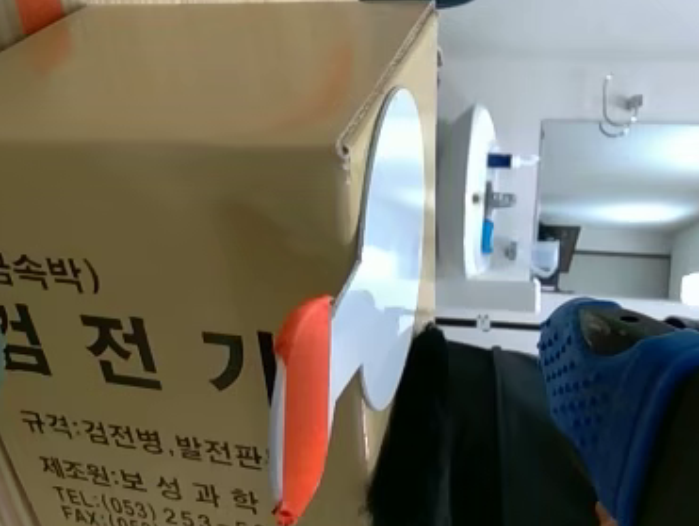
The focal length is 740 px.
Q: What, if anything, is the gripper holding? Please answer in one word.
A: Nothing
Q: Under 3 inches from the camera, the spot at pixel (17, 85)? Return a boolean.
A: False
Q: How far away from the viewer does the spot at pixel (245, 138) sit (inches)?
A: 5.0 inches.
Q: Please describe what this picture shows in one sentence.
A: The picture, which appears turned on its side, shows a brown cardboard box printed with Korean text, a flat silvery object with an orange handle in front of it, part of a blue gripper at the right, and a white sink and mirror in the background.
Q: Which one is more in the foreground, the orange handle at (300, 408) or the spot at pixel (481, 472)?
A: The orange handle at (300, 408).
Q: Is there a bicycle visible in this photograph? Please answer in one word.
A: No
